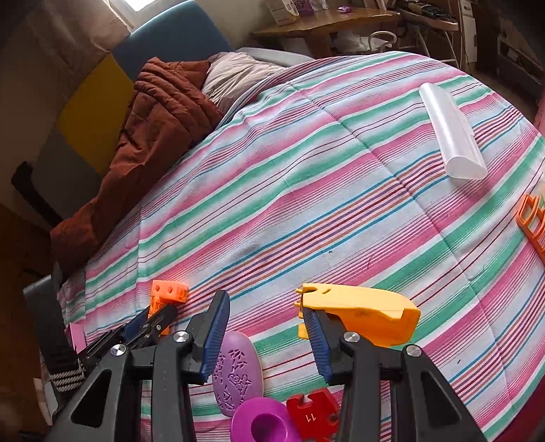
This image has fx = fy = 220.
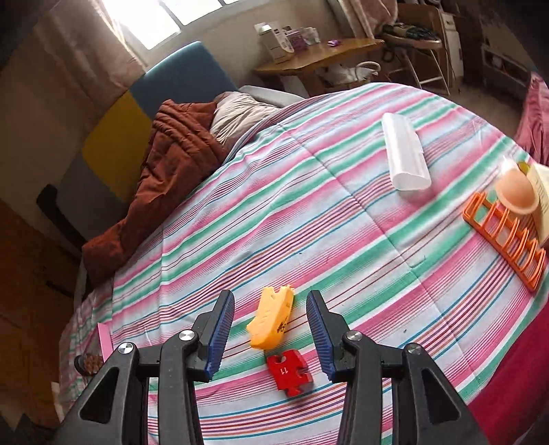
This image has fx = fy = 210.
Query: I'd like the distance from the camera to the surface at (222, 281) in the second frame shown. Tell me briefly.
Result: Maybe 27.1 centimetres.
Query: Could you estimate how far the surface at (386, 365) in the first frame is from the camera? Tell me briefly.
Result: 5.9 centimetres or so.
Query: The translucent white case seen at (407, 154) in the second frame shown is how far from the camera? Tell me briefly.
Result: The depth is 20.6 centimetres.
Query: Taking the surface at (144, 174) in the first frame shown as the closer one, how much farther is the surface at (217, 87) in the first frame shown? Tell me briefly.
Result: 9.6 centimetres behind.
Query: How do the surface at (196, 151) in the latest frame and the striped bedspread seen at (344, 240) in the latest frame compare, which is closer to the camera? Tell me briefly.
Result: The striped bedspread seen at (344, 240) in the latest frame is closer to the camera.
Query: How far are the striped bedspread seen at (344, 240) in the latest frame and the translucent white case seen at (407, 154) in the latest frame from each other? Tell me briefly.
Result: My estimate is 14.0 centimetres.
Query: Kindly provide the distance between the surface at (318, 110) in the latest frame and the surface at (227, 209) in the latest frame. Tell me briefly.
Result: 29.0 centimetres or so.
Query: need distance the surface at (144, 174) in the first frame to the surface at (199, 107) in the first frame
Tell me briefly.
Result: Just about 15.7 centimetres.
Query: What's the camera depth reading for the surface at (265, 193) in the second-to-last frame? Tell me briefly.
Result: I'd estimate 23.0 centimetres.
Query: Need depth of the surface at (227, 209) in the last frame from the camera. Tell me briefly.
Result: The surface at (227, 209) in the last frame sits about 34.4 centimetres away.
